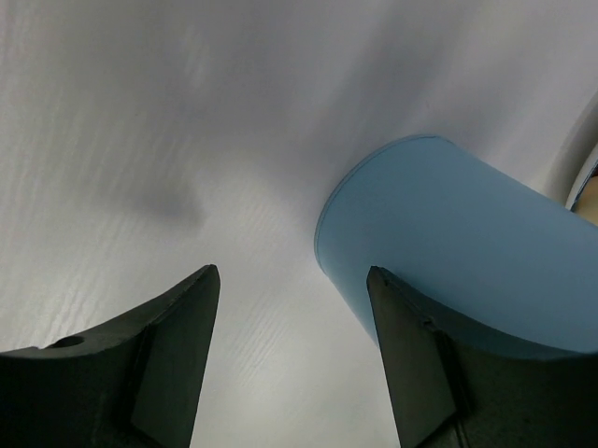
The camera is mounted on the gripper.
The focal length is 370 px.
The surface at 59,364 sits 5.0 cm from the camera.
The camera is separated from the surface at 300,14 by 12.7 cm.
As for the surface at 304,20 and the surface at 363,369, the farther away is the surface at 363,369.
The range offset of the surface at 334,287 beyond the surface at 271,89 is 9.1 cm.
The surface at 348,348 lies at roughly 28.7 cm from the camera.
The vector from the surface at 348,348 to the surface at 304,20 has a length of 23.4 cm.
